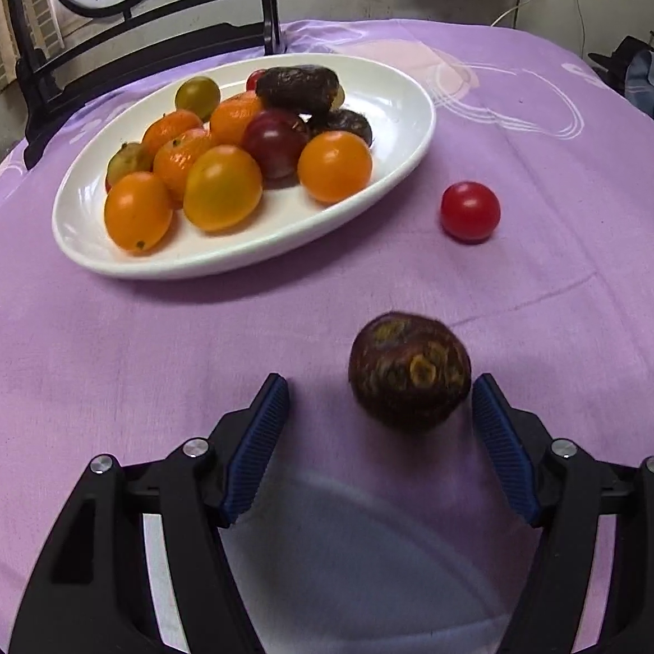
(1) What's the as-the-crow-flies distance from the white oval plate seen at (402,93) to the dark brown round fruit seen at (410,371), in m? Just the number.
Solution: 0.19
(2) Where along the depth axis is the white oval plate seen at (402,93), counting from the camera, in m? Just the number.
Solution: 0.21
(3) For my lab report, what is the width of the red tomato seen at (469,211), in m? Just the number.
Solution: 0.03
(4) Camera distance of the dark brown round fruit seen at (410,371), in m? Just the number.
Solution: 0.11
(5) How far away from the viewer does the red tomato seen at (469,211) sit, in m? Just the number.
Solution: 0.15
